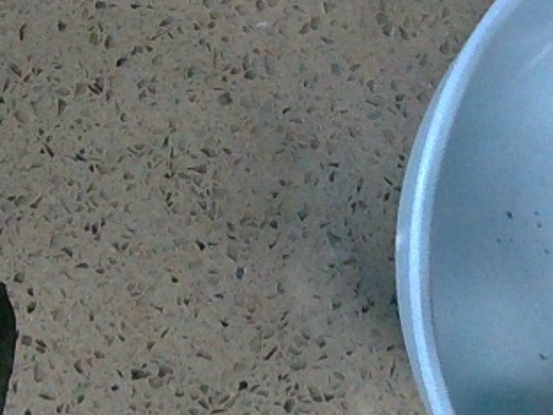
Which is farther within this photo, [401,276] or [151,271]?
[151,271]

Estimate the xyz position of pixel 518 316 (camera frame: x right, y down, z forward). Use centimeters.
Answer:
(5.5, 2.5, 16.7)

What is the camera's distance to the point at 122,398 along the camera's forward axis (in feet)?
0.501

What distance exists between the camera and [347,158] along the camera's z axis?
0.163 m

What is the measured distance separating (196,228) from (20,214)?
3.8cm

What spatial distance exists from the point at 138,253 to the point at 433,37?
0.085 m

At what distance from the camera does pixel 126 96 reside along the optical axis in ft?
0.509

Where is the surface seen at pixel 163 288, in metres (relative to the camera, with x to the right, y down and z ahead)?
(-0.025, 0.018, 0.155)

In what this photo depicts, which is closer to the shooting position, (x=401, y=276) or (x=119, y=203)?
(x=401, y=276)

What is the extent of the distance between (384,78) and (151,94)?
0.054m

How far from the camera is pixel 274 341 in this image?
15.8 centimetres

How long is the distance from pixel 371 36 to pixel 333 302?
62 mm

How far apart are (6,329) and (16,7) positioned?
8.6cm

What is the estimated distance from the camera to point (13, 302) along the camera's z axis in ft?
0.491

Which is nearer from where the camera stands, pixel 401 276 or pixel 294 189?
pixel 401 276

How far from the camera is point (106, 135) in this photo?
0.154 meters

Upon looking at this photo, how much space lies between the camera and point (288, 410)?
158 millimetres

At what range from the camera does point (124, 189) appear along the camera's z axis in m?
0.154

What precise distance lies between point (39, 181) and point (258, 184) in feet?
0.158

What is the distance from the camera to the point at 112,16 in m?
0.155

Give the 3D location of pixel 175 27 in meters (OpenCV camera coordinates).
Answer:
(-0.023, -0.041, 0.158)
